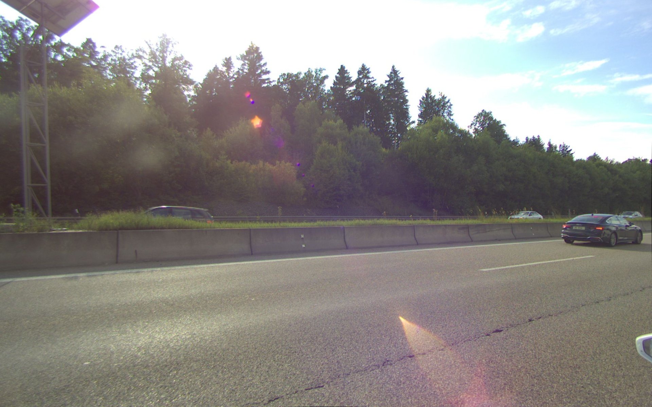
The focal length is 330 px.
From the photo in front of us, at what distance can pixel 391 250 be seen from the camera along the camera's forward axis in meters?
11.2

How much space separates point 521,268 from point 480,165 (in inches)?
1755

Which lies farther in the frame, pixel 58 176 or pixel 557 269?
pixel 58 176

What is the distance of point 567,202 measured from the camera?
63.6 meters

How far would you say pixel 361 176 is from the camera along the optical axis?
143ft

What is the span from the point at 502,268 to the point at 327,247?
5.51m

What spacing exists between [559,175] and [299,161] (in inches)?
1844

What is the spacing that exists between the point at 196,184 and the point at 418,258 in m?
27.4

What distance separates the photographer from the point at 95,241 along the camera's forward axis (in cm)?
843

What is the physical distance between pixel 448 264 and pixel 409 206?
36.0m

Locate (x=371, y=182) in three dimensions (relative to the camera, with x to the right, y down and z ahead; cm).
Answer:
(588, -309, 4535)

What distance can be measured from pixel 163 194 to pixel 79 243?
23.2 meters

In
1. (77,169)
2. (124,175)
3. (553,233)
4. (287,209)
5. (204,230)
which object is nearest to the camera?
(204,230)

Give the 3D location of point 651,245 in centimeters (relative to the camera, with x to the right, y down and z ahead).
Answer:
(1356, 158, 1405)

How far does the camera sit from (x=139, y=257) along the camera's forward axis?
344 inches

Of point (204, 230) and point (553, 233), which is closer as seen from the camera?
point (204, 230)

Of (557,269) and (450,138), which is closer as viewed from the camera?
(557,269)

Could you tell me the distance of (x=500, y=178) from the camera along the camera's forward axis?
54.6m

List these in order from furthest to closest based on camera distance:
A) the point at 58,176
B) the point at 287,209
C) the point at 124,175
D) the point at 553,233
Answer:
the point at 287,209 → the point at 124,175 → the point at 58,176 → the point at 553,233

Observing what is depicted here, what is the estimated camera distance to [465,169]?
151ft

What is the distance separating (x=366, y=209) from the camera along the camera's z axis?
136 ft

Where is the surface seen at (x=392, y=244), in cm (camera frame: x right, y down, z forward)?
(250, 144, 1312)

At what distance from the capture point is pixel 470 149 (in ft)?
163
